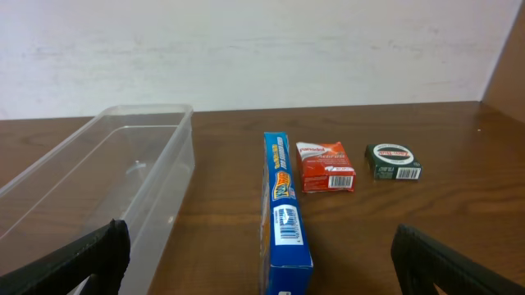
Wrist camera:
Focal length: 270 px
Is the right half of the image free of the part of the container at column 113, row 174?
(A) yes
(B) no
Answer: A
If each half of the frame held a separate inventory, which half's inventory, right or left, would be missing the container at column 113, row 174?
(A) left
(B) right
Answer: B
